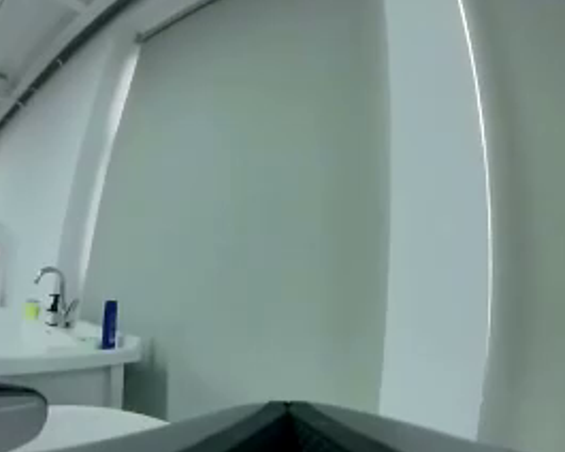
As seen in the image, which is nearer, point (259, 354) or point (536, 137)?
point (536, 137)

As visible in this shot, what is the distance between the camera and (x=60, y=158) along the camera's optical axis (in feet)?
5.749

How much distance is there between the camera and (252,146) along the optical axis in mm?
1160

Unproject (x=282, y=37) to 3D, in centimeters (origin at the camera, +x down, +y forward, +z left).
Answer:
(-77.5, 122.8, 0.0)

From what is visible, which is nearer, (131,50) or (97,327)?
(97,327)

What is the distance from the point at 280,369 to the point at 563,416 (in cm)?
75.2

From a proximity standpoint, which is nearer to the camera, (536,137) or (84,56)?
(536,137)

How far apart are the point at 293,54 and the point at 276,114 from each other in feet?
0.885

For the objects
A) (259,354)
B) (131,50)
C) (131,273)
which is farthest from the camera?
(131,50)

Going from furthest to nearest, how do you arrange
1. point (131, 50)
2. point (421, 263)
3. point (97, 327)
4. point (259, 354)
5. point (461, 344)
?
point (131, 50)
point (97, 327)
point (259, 354)
point (421, 263)
point (461, 344)

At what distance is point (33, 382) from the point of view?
0.715 meters

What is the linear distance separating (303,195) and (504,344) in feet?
2.248

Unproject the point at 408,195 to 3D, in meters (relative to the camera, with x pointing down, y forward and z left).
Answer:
(-0.071, 0.700, -0.283)

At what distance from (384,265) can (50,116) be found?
263.8cm

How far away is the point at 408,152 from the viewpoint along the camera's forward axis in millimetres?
724

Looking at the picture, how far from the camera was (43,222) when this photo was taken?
169.3 centimetres

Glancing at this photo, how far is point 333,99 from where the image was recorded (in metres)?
1.029

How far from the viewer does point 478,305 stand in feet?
1.872

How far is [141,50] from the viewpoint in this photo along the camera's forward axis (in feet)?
6.216

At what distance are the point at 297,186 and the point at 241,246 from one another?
272 mm

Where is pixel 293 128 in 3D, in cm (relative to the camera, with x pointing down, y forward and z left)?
(-33.2, 108.2, -3.6)

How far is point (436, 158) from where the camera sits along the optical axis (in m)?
0.685

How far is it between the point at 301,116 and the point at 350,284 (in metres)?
0.593
